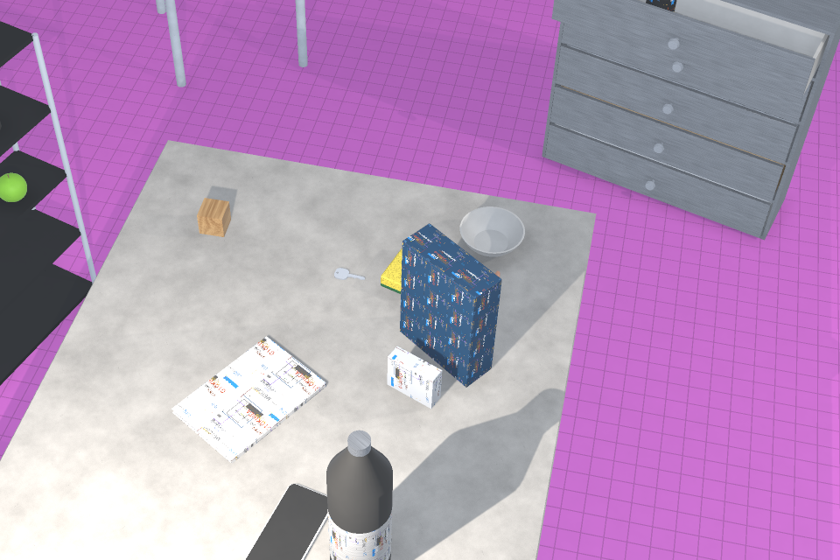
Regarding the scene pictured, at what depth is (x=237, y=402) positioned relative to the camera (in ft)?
6.565

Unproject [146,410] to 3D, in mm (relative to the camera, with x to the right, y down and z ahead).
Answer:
(-434, 207, 1998)

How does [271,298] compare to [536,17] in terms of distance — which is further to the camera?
[536,17]

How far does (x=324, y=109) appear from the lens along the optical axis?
3.786 metres

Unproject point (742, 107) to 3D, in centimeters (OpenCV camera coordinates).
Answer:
(82.2, -44.1, 321.3)

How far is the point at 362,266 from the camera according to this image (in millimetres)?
2219

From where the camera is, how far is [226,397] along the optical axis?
79.02 inches

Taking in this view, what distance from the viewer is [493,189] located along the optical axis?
11.744 feet

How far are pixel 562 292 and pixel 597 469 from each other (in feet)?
2.932

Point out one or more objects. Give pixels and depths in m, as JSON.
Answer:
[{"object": "bowl", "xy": [492, 231], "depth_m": 2.280}, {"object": "box", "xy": [449, 304], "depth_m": 1.948}]

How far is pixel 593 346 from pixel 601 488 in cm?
42.5

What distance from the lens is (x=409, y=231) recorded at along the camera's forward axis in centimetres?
227.9

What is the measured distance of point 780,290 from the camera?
3354mm

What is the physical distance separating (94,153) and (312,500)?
2028 millimetres

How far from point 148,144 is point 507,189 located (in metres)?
1.049

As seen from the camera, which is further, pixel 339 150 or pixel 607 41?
pixel 339 150

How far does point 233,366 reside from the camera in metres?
2.050

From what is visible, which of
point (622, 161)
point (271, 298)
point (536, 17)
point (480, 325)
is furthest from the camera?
point (536, 17)
